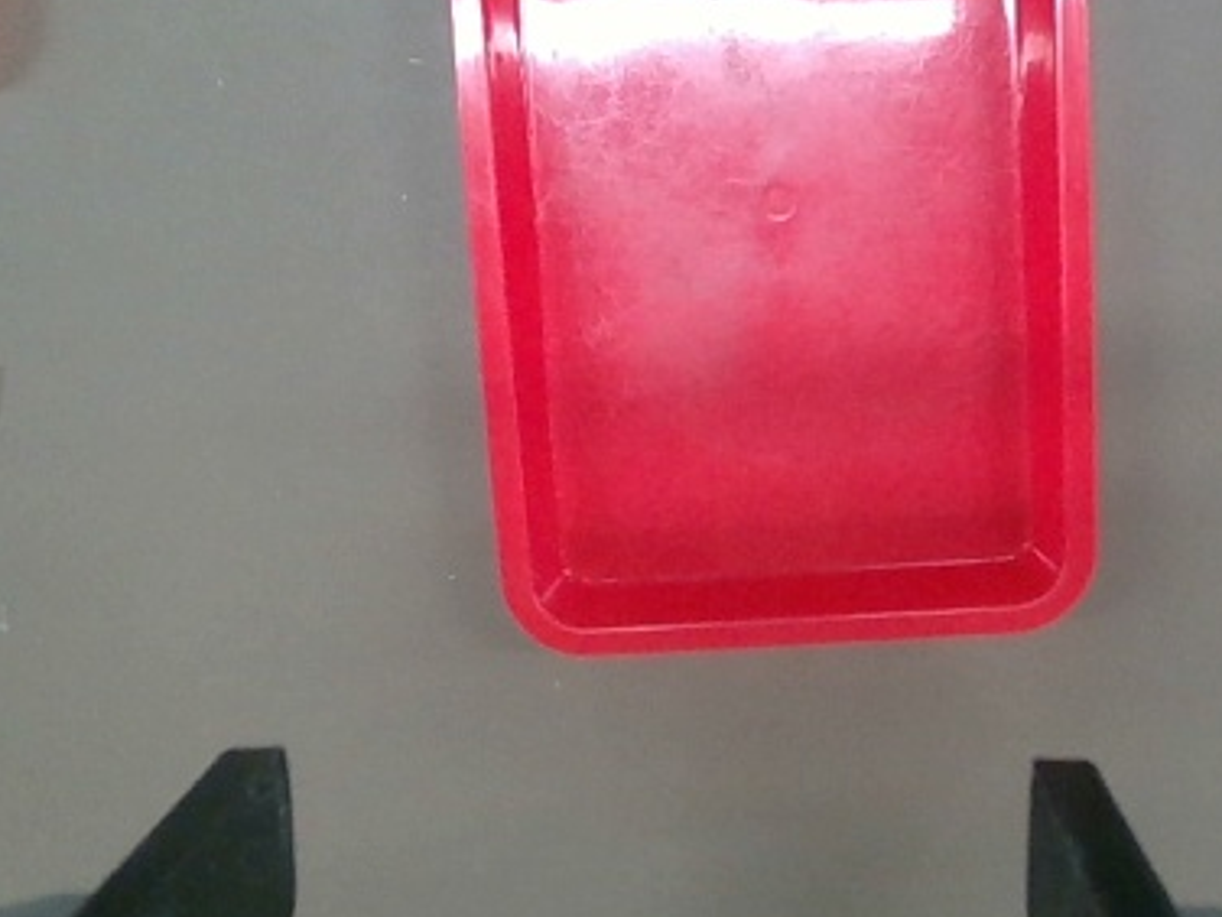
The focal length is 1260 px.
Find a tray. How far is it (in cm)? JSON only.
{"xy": [771, 108], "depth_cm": 55.6}
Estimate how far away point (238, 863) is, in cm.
13.5
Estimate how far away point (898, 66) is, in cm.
55.3
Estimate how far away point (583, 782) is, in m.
0.600
